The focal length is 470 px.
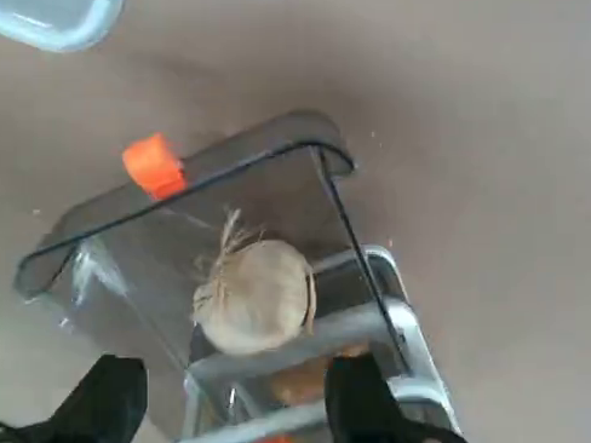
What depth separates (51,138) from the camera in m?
0.235

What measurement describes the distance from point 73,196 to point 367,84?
0.551ft

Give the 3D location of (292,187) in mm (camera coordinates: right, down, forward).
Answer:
(-2, -19, 255)

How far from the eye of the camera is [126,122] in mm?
232

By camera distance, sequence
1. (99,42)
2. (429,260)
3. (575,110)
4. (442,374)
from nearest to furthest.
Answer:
(99,42), (575,110), (429,260), (442,374)

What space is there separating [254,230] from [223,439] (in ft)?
0.366

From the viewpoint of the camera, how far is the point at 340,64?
222mm

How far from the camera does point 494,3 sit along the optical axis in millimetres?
211

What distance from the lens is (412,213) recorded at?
26.6 cm

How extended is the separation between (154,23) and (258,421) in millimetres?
184

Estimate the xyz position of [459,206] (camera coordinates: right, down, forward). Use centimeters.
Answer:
(9.1, -0.8, 26.5)

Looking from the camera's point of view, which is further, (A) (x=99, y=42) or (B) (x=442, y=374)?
(B) (x=442, y=374)

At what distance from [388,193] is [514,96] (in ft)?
0.252

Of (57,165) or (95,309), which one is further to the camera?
(95,309)

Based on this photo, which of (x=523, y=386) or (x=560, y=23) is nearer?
(x=560, y=23)

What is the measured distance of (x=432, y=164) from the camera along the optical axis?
251 millimetres

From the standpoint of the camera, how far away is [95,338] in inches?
12.08

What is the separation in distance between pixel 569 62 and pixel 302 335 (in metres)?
0.183

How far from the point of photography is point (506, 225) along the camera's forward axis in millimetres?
272

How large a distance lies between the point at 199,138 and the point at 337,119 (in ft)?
0.232

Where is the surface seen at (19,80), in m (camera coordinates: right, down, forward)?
(-0.134, -0.069, 0.219)

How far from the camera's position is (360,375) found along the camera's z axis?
0.124 meters

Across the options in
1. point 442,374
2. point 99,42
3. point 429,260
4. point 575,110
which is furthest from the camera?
point 442,374
